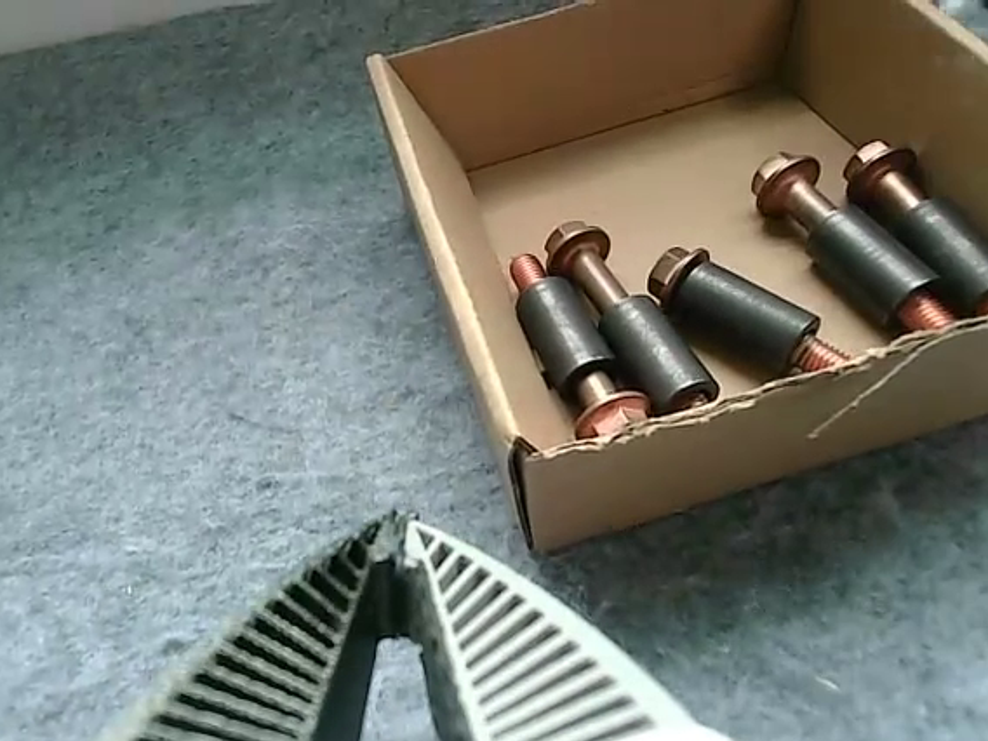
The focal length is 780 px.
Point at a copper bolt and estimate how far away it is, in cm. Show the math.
Location: (881, 169)
Endpoints: (873, 141), (891, 215)
Size in pixels = sqrt((891 - 873)^2 + (215 - 141)^2) = 76 px
True size: about 2.3 cm
Distance from the camera = focal length * true size / size in pixels = 780 * 2.3 / 76 = 23.6 cm
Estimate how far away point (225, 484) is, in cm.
22.4
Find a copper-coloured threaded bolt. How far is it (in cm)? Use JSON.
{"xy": [922, 313], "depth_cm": 20.3}
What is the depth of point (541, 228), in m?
0.259
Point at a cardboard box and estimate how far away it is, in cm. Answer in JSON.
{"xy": [628, 117], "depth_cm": 27.9}
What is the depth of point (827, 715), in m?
0.164
